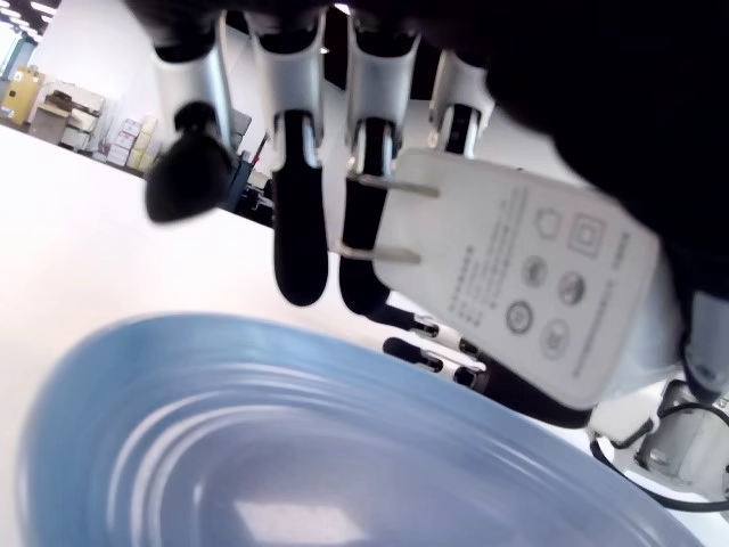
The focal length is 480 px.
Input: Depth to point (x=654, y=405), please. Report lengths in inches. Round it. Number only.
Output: 6
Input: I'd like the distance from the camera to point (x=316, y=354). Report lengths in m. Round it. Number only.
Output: 0.15
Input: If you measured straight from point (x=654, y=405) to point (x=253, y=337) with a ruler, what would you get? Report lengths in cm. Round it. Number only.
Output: 15
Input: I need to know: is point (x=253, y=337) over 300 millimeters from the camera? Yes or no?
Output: no
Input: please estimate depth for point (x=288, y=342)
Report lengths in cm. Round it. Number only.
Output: 14
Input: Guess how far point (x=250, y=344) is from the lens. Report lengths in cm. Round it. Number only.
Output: 13
